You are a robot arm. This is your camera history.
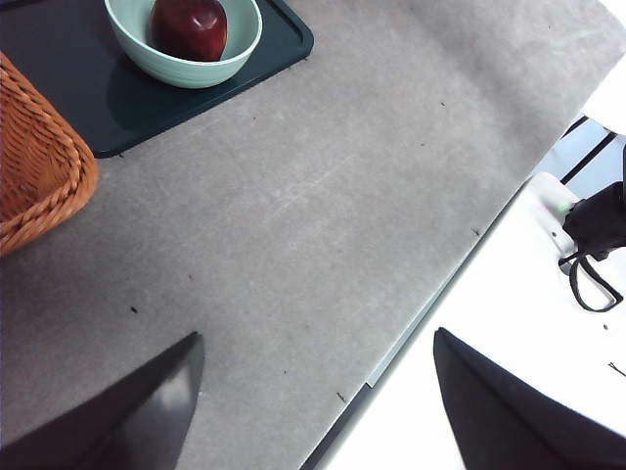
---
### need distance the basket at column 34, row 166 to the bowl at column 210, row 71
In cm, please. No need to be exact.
14

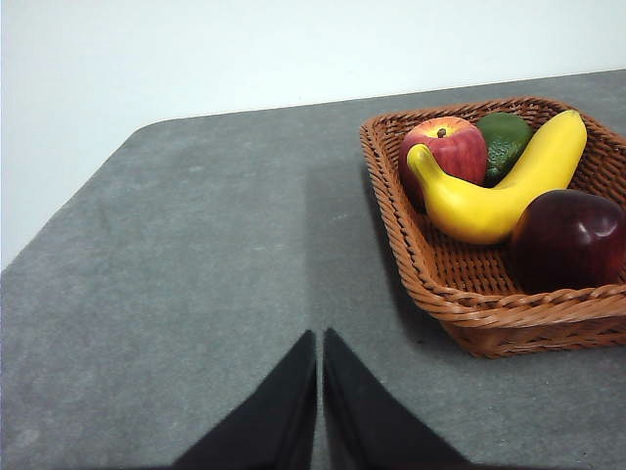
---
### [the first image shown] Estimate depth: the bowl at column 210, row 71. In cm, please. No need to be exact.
35

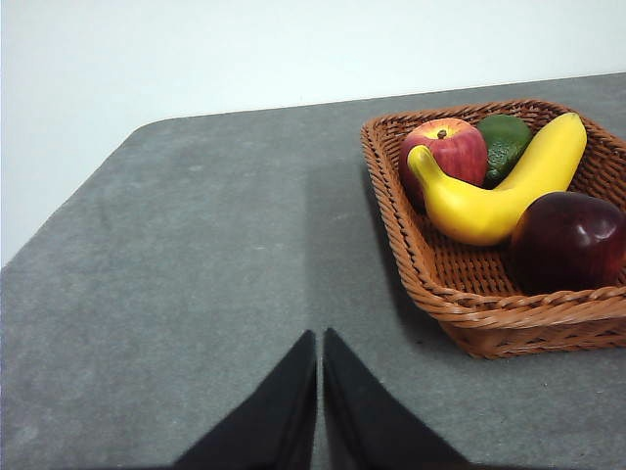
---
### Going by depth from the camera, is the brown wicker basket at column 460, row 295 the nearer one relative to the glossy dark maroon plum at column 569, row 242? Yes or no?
yes

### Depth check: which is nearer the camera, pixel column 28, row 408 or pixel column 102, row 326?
pixel column 28, row 408

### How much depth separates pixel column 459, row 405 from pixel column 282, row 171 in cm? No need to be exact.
27

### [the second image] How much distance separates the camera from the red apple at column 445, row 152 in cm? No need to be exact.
34

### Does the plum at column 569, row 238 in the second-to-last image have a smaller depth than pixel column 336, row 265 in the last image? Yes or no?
yes

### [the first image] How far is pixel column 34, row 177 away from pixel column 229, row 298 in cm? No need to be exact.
15

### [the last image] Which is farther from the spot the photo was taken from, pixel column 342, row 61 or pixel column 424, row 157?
pixel column 342, row 61

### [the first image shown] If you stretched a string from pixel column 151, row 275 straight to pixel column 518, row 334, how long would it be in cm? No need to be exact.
32

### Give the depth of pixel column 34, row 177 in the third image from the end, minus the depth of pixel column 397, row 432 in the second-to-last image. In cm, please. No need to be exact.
22

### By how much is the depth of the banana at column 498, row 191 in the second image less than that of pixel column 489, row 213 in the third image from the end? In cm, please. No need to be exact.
16

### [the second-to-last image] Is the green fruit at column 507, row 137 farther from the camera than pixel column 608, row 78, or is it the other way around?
pixel column 608, row 78

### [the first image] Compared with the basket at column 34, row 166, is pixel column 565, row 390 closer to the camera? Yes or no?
no

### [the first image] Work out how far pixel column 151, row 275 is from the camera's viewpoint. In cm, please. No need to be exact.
31

